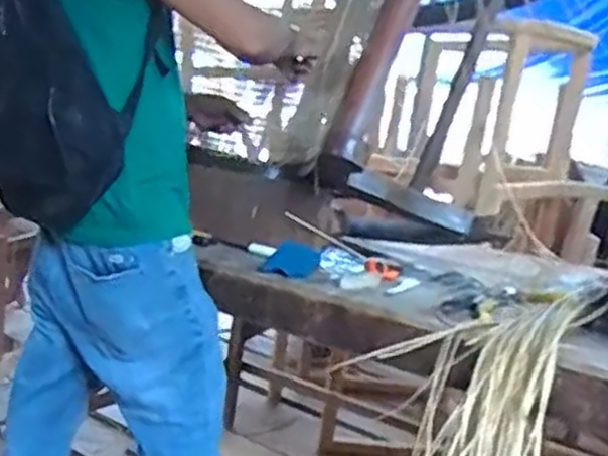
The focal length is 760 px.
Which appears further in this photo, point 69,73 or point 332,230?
point 332,230

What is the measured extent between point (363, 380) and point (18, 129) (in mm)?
1416

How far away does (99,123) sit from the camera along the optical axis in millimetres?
1305

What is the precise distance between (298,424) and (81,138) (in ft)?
4.78

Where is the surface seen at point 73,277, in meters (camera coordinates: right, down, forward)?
(-0.444, 0.093, 1.415)

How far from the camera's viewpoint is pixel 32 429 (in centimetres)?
152.9

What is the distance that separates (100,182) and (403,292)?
56.8cm

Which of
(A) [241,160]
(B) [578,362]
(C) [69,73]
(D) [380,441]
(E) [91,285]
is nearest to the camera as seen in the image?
(B) [578,362]

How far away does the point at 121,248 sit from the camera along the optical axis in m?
1.33

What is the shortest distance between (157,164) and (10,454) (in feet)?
2.39

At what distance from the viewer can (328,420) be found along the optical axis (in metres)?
2.35

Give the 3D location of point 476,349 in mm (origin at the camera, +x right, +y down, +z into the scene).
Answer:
(233, 173, 1125)

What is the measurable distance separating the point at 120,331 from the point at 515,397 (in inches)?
27.60

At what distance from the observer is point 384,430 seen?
2.26 meters

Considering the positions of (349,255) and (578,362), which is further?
(349,255)

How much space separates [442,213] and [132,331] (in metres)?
0.64

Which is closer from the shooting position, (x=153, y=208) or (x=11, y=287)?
(x=153, y=208)

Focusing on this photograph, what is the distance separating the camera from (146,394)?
140.9cm

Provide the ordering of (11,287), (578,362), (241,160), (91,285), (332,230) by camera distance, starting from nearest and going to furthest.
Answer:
(578,362)
(91,285)
(332,230)
(241,160)
(11,287)

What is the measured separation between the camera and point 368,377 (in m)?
2.34

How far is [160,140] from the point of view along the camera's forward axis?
1.36 metres

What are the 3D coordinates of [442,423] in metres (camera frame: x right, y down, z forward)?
(0.187, 0.275, 1.108)

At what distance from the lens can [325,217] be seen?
1551mm
